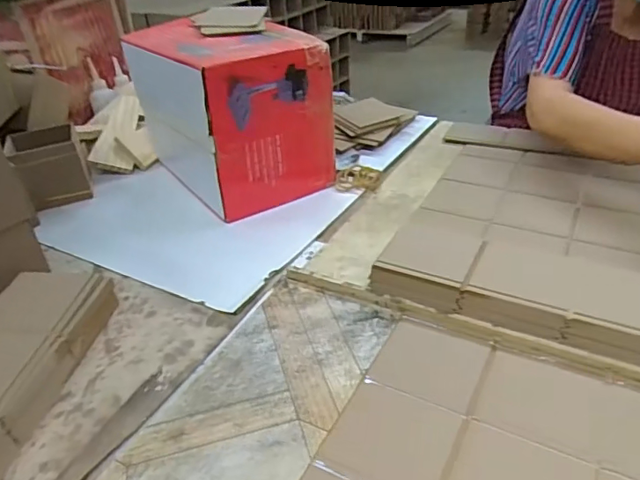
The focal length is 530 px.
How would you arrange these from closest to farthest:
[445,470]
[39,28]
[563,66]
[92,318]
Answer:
[445,470], [92,318], [563,66], [39,28]

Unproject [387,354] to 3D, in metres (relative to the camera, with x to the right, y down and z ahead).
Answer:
(0.074, 0.125, 0.576)

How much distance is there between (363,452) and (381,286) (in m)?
0.218

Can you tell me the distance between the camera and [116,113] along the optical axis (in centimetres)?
108.4

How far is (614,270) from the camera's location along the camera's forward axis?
0.643 metres

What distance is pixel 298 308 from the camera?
654mm

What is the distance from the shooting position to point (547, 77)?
0.863 metres

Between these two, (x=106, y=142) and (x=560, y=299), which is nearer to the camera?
(x=560, y=299)

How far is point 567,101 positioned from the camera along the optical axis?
2.625 feet

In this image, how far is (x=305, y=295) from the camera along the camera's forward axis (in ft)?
2.209

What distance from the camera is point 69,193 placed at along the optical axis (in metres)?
0.937

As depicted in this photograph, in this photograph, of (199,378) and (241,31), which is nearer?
(199,378)

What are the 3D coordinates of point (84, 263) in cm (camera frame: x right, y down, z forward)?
(-35.3, 3.6, 78.8)

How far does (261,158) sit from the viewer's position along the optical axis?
0.820 metres

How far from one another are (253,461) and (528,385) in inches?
10.83

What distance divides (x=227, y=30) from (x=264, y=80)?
17.0cm

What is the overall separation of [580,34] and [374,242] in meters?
0.497

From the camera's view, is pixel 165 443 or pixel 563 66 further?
pixel 563 66

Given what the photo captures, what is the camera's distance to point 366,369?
56.0 centimetres

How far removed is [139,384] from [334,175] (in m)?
0.491

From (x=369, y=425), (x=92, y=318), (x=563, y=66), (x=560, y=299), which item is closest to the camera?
(x=369, y=425)

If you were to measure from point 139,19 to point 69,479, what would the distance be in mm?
1896

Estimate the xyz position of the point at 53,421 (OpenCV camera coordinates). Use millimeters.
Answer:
(-273, 186, 537)
